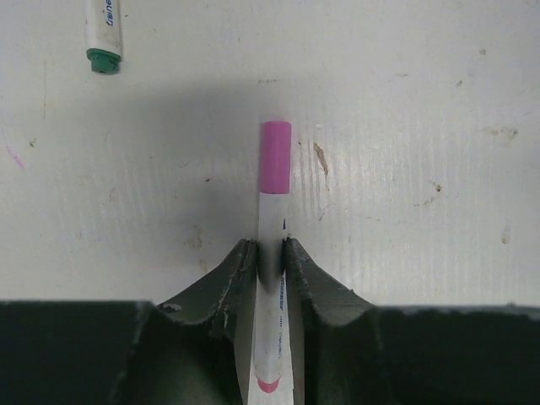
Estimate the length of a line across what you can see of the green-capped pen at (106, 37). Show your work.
Physical size ≈ 1.4 cm
Endpoints: (85, 37), (121, 37)
Size in pixels = 121 - 85 = 36 px
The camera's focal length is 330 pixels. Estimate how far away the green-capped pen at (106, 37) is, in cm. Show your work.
Depth = focal length * physical size / size in pixels = 330 * 1.4 / 36 = 12.8 cm
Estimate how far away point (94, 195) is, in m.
0.146
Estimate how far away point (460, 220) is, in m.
0.155
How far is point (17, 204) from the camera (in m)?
0.145
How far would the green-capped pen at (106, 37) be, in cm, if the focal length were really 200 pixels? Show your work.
Depth = focal length * physical size / size in pixels = 200 * 1.4 / 36 = 7.8 cm
